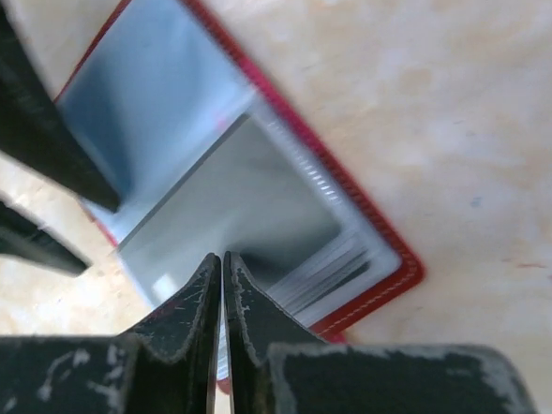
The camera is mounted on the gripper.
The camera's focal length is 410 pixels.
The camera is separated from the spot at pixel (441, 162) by 0.14 metres.
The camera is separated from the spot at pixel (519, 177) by 0.13 metres.
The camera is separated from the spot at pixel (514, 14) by 0.13 metres.
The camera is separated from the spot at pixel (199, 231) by 0.15 metres.
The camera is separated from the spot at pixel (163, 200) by 0.16 metres.
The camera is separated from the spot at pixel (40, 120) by 0.13 metres.
